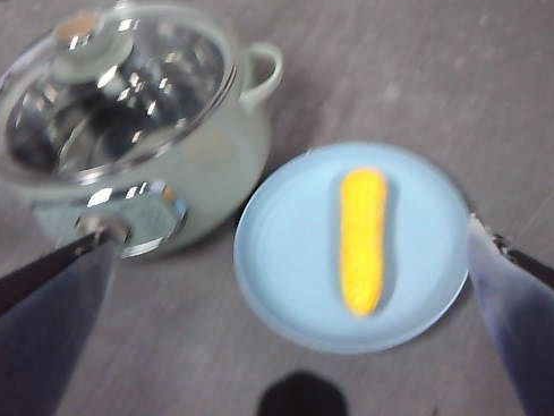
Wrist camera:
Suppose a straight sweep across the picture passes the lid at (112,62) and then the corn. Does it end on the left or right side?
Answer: right
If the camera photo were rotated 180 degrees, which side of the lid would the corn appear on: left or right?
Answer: left
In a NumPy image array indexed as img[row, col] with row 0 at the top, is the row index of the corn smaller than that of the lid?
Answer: no
